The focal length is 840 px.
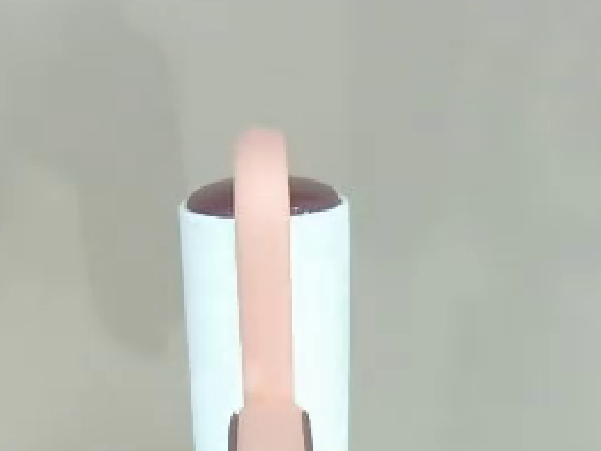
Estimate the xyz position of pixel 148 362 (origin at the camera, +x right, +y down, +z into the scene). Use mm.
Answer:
(-66, 59, 355)

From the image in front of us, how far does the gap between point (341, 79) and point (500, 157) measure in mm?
90

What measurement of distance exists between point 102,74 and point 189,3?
0.164 feet

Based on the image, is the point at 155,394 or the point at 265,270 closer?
the point at 265,270

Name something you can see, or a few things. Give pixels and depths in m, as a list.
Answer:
- roller [265,309]: 0.161 m

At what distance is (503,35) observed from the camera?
0.405 meters

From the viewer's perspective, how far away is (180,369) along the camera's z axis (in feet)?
1.177

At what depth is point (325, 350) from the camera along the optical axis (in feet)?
0.648

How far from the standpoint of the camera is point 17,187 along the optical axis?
33.6cm

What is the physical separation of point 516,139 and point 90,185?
0.681 feet

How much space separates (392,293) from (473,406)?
0.073 m

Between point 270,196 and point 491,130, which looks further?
point 491,130

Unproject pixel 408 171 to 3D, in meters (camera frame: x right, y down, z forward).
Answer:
(0.051, -0.026, 0.390)

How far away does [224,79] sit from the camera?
1.188 feet

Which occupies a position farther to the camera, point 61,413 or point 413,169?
point 413,169

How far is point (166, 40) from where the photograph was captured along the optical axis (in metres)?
0.354

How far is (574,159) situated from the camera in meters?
0.420

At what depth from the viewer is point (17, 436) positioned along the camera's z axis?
13.29 inches
